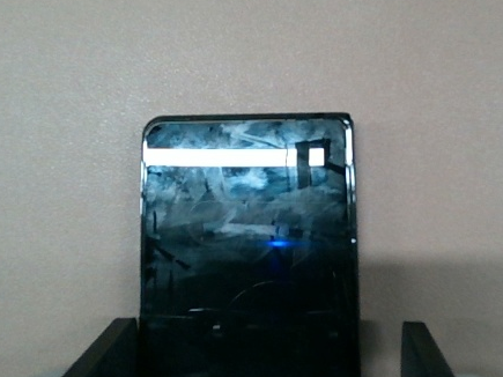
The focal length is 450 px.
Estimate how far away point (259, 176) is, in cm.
15.3
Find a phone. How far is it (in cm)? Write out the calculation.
Pixel: (250, 315)
Opposite edges: (141, 279), (357, 279)
Span in the image = 357 - 141 = 216 px
Physical span ≈ 7.3 cm
Distance = focal length * physical span / span in the image = 450 * 7.3 / 216 = 15.2 cm
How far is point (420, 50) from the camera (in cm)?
16.9
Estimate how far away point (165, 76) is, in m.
0.165
